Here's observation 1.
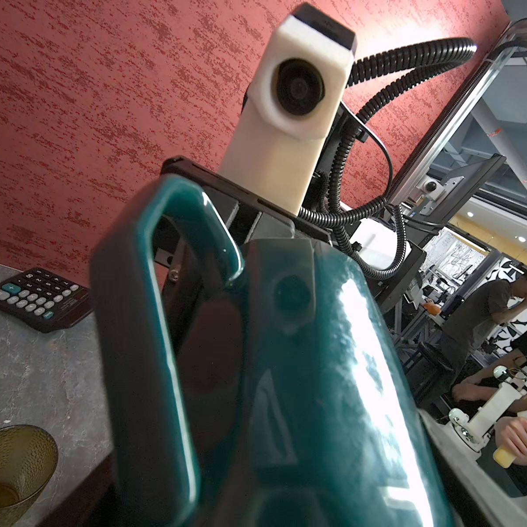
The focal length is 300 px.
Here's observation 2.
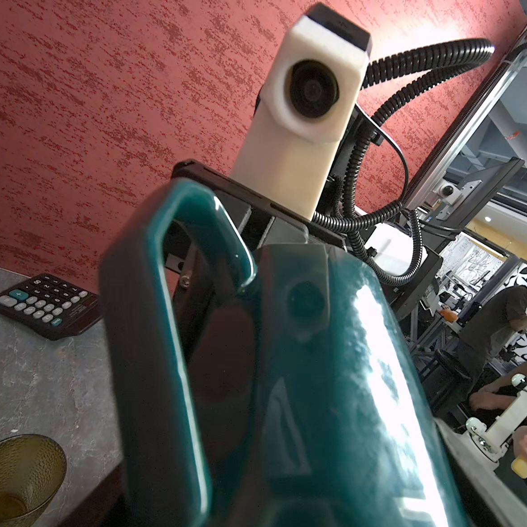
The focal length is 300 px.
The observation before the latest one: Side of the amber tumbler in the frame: left.
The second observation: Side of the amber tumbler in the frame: left.
